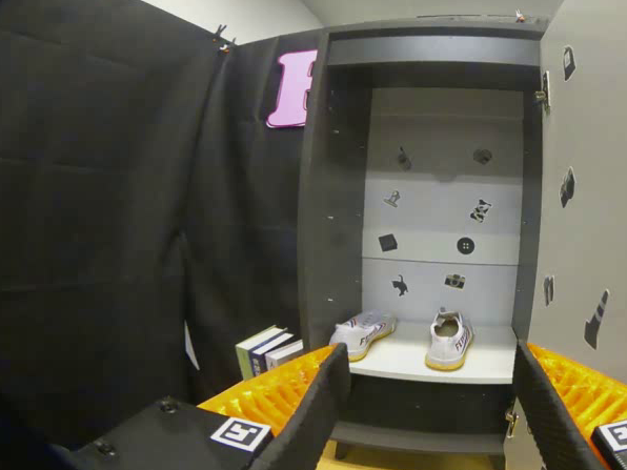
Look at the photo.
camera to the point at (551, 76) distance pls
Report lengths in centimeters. 34.9
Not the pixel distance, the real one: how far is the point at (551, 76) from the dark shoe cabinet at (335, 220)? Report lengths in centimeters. 45.0
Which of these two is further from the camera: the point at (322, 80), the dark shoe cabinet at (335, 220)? dark shoe cabinet at (335, 220)
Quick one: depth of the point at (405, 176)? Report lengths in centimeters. 72.1
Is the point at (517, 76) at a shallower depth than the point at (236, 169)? Yes
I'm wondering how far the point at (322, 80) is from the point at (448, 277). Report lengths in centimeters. 51.9
